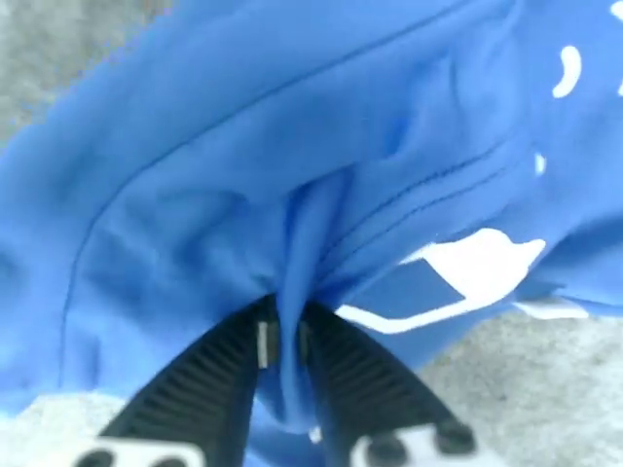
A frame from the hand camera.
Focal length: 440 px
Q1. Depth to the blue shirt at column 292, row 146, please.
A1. 112 mm

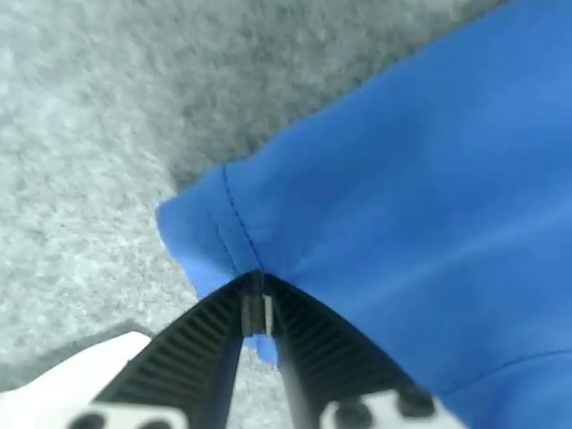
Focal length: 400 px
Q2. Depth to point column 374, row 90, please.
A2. 120 mm

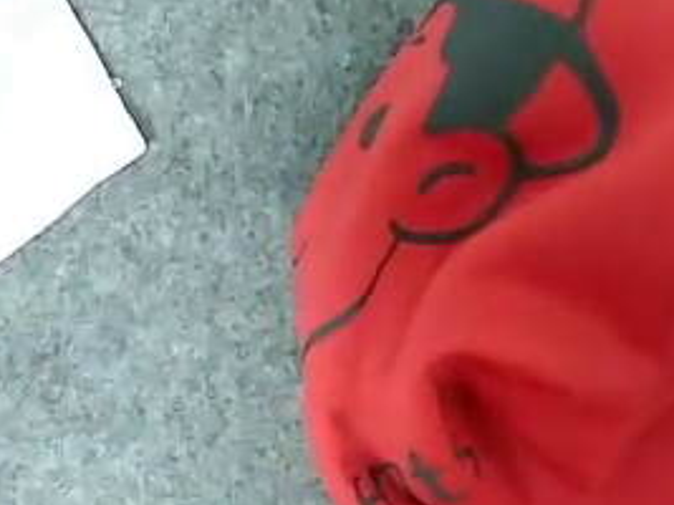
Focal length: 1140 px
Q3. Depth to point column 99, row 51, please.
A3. 255 mm

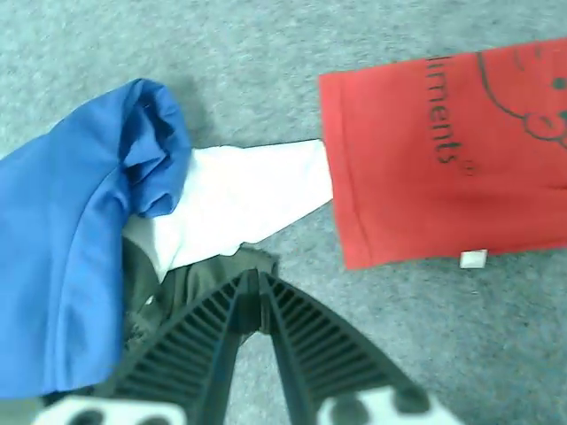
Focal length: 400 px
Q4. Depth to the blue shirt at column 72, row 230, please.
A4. 236 mm

